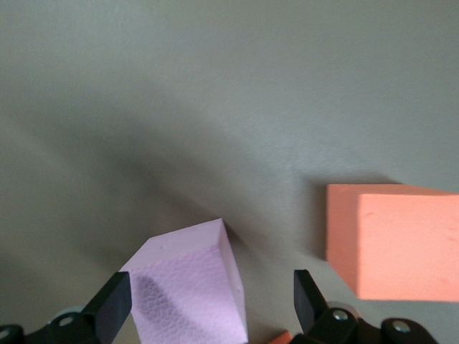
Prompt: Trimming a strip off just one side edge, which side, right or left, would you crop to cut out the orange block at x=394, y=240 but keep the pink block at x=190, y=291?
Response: right

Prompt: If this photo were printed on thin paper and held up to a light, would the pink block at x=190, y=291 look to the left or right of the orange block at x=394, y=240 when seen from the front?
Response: left

